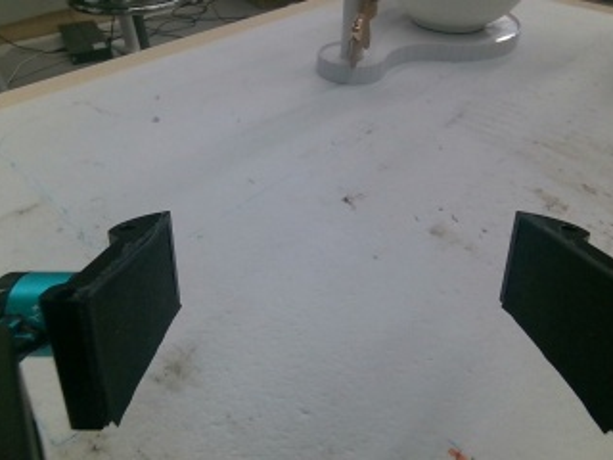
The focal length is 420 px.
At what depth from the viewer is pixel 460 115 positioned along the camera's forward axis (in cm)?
30.8

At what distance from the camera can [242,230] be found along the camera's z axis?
0.706 ft

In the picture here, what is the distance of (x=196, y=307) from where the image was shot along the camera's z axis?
180 mm

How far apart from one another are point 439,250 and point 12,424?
0.192 meters

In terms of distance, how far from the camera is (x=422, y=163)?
0.860 ft

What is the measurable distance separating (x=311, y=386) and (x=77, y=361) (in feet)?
0.350

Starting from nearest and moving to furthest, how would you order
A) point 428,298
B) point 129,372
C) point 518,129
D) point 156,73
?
point 129,372 → point 428,298 → point 518,129 → point 156,73

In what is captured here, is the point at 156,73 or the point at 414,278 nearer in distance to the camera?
the point at 414,278

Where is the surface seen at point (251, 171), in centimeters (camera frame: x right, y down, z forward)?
(-3.3, -3.5, 25.3)

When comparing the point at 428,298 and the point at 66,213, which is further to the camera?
the point at 66,213

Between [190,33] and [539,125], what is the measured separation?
2.196m

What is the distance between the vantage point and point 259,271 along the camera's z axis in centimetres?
19.6

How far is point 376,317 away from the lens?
0.179 m

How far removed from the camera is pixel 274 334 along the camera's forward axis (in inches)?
6.77

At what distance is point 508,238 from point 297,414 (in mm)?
142

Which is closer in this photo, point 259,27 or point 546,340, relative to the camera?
point 546,340

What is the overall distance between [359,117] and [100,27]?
2.240 meters

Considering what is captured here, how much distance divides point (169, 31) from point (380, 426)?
2.400m

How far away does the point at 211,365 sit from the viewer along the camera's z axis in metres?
0.161

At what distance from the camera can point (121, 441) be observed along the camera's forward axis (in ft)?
0.460

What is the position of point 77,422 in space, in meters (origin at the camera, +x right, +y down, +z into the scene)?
(-0.037, 0.031, 0.067)

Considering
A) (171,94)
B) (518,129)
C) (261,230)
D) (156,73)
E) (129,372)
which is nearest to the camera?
(129,372)

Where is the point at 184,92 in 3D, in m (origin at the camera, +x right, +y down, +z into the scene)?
(-0.095, -0.107, 0.324)
